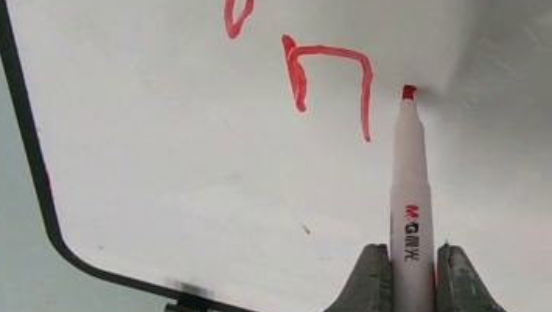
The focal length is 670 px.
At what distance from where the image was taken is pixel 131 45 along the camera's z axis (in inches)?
8.22

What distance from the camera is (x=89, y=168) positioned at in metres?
0.250

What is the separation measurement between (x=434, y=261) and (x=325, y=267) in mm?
122

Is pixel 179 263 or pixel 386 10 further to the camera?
pixel 179 263

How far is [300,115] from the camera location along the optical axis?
0.672ft

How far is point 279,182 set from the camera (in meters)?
0.226

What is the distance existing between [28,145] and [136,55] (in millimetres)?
65

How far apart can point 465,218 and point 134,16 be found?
0.378 feet

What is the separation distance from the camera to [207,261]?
0.870 feet

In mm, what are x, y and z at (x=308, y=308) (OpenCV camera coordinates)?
(13, 60, 265)

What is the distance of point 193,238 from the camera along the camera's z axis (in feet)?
0.847

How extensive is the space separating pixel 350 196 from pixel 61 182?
0.107 meters

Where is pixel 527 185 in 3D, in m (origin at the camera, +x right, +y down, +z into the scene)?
(0.076, 0.009, 0.192)

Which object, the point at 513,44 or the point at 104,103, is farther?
the point at 104,103

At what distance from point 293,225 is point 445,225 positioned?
0.178 feet

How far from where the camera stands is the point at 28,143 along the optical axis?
251 mm

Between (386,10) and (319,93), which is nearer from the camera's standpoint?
(386,10)

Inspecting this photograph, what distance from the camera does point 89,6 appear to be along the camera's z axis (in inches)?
8.06

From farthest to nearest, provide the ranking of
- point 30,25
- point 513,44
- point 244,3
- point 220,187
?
1. point 220,187
2. point 30,25
3. point 244,3
4. point 513,44

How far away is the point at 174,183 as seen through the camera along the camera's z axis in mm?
242

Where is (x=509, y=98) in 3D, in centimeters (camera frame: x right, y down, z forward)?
(6.4, -1.6, 17.6)

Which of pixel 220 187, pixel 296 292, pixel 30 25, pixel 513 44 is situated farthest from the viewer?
pixel 296 292

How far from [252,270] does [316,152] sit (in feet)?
0.228
